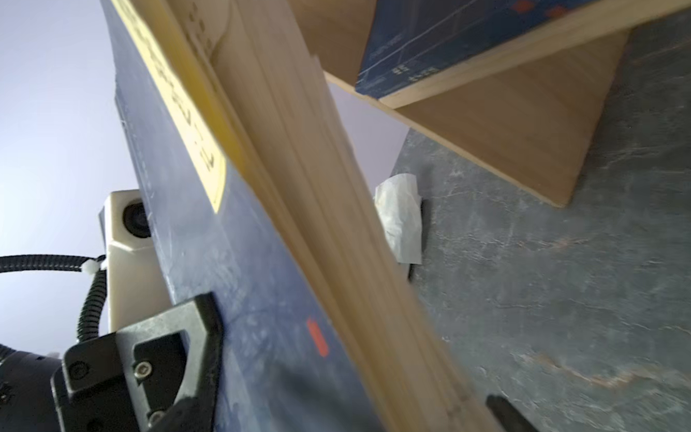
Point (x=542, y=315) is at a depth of 322 millimetres.
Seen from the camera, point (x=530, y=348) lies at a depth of 321 millimetres.
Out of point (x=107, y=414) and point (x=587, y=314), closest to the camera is point (x=107, y=414).
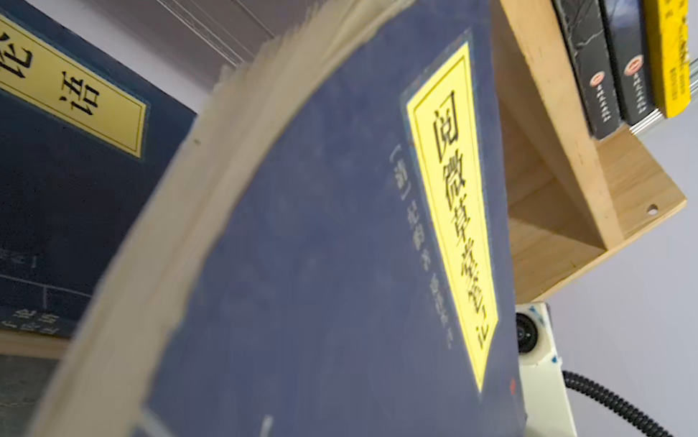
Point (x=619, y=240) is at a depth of 345 millimetres.
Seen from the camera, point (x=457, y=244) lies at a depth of 114 millimetres.
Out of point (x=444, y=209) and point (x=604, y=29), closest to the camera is point (x=444, y=209).
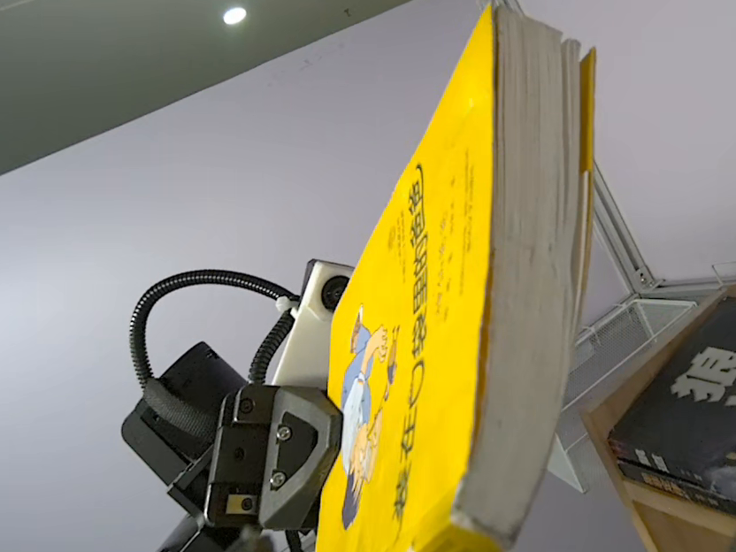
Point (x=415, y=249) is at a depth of 192 millimetres.
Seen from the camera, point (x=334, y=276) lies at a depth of 368 millimetres.
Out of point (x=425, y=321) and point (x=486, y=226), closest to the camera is point (x=486, y=226).
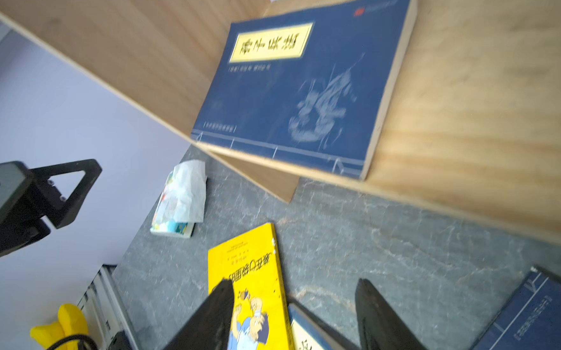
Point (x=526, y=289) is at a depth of 202 millimetres.
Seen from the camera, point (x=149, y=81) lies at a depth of 193 millimetres.
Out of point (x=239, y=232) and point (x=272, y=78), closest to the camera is point (x=272, y=78).
